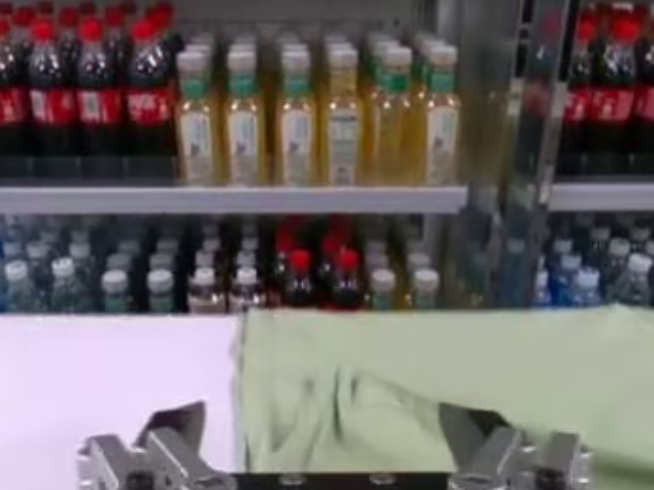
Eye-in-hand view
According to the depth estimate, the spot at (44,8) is 1.025 meters from the camera.
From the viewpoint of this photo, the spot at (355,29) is 1.186 meters away.
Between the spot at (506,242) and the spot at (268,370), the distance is 0.606 meters.
